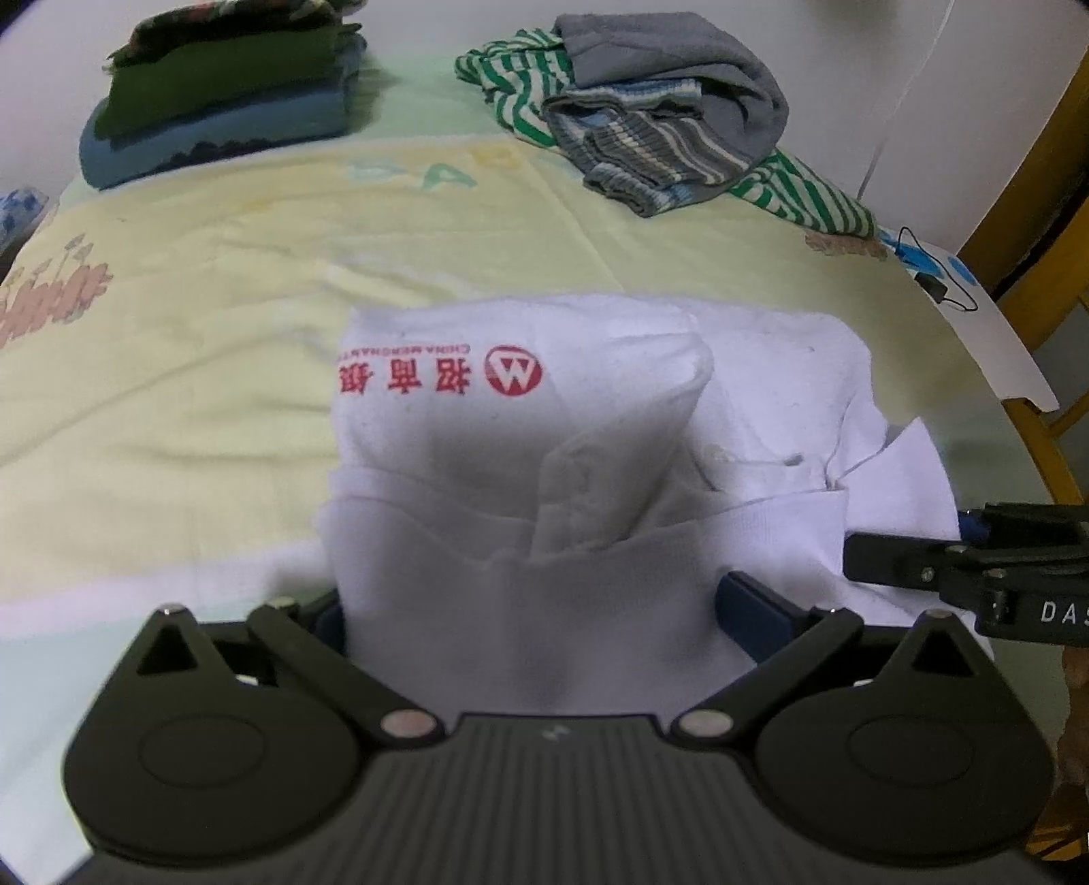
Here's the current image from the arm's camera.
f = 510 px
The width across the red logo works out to 2 cm.
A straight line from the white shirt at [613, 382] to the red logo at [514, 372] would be 3 cm long.
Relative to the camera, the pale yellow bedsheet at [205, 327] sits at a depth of 18 cm.
